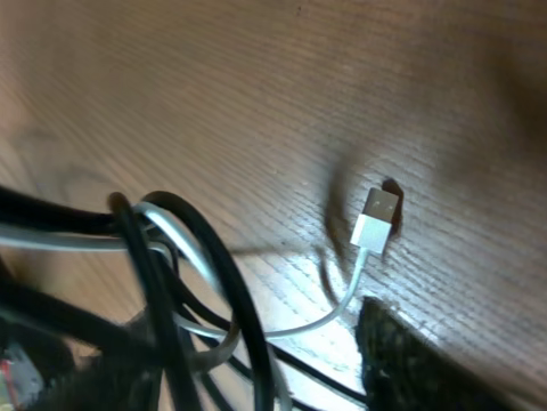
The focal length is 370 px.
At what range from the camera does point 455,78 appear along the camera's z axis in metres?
0.143

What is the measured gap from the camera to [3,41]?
34.3 centimetres

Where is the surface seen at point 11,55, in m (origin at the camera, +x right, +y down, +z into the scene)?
(-0.251, -0.144, 0.337)

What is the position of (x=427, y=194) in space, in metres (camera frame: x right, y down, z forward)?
(0.062, -0.004, 0.154)

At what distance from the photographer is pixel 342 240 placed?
0.176 metres

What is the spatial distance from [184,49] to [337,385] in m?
0.204

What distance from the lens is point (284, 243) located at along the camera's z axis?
0.194 metres

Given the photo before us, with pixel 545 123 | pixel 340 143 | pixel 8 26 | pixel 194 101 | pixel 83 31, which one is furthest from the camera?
pixel 8 26

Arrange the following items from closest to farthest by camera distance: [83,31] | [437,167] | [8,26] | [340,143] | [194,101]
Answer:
1. [437,167]
2. [340,143]
3. [194,101]
4. [83,31]
5. [8,26]

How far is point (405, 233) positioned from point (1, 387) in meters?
0.411

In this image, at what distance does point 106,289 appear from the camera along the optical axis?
0.295 m

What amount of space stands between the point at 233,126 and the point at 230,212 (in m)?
0.049

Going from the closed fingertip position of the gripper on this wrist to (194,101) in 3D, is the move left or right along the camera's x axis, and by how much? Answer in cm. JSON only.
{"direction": "left", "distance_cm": 4.1}

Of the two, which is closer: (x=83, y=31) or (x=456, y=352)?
(x=456, y=352)

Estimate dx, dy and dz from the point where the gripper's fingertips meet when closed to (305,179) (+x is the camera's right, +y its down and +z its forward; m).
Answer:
(0.021, -0.047, 0.088)

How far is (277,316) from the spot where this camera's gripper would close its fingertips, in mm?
112

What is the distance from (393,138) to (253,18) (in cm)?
9.5

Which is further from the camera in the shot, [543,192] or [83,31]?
[83,31]

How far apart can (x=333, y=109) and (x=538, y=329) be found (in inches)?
4.61

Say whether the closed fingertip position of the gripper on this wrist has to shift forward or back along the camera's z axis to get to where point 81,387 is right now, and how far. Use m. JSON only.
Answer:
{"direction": "back", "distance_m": 0.038}

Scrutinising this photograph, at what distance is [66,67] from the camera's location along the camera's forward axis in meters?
0.288

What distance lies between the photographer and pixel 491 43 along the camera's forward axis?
13.6 centimetres

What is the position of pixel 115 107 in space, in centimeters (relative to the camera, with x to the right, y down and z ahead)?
(-11.4, -7.0, 25.8)

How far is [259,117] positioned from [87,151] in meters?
0.169

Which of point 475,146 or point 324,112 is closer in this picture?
point 475,146

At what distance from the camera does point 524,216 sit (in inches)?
5.39

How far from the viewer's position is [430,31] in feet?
0.478
